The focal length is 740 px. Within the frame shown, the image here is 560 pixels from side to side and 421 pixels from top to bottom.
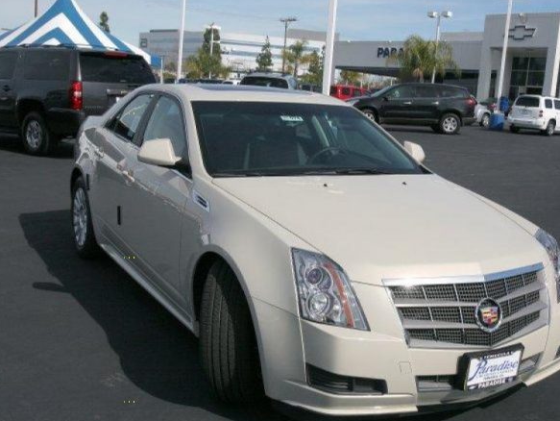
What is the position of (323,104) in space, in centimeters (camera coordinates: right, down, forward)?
(31, -75, 522)

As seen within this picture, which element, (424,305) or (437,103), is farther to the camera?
(437,103)

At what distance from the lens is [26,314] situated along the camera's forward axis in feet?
16.6

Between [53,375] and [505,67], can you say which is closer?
[53,375]

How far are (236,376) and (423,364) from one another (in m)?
0.92

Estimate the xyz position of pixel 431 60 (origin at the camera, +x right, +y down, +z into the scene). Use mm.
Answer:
(10617, -10522, 51013)

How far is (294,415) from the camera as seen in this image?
3316mm

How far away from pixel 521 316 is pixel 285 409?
3.90 feet

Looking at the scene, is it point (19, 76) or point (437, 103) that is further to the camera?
point (437, 103)

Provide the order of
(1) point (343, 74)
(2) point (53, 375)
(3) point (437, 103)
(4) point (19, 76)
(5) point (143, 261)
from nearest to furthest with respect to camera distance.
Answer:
(2) point (53, 375), (5) point (143, 261), (4) point (19, 76), (3) point (437, 103), (1) point (343, 74)

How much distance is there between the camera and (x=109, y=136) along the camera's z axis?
19.3 feet

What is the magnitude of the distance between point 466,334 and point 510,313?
11.7 inches

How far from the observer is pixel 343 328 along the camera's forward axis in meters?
3.13

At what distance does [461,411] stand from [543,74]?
51.8m

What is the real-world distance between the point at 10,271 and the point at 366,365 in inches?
154

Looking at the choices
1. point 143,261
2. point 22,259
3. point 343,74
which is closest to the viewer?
point 143,261

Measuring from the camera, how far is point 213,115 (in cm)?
470

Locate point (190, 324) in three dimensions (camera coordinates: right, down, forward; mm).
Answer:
(-488, 623, 4058)

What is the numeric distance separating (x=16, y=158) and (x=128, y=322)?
352 inches

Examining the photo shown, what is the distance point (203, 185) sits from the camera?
13.4ft

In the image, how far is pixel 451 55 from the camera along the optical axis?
5505 centimetres

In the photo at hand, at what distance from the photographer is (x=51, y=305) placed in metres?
5.25

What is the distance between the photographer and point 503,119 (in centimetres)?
3408
